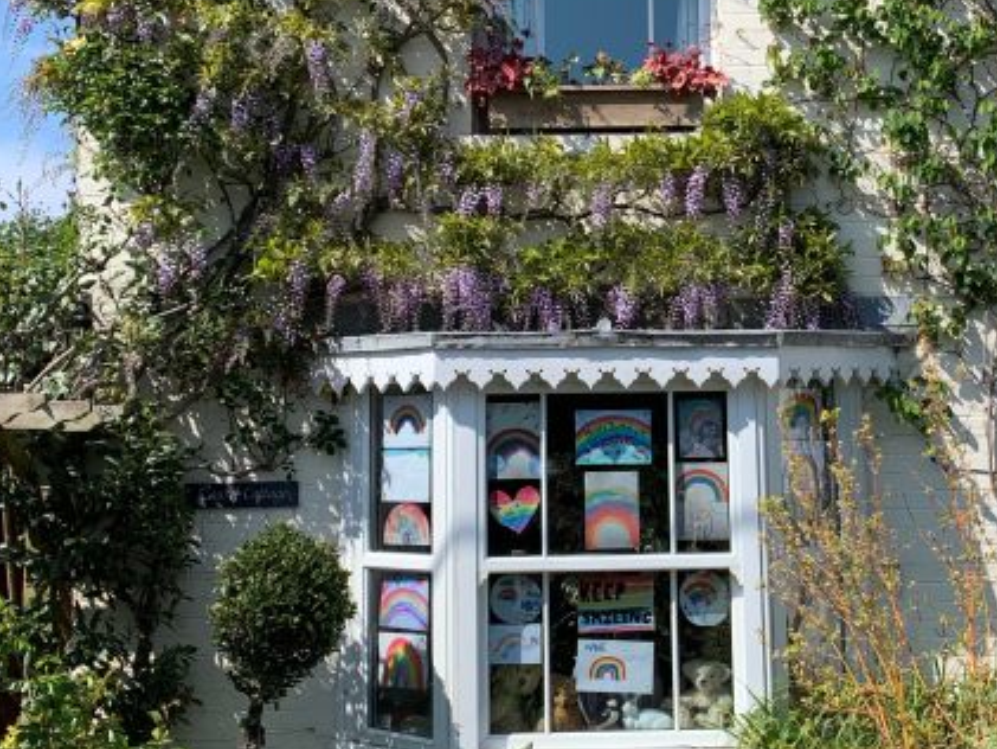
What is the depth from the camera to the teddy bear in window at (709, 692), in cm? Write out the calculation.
Opposite edges: (705, 658), (705, 730)
Actual size across the view: about 34.0 cm
Size in the image = 730 - 658 = 72 px
Focal length: about 1510 px
Depth = focal length * actual size / size in the image = 1510 * 34.0 / 72 = 713.1 cm
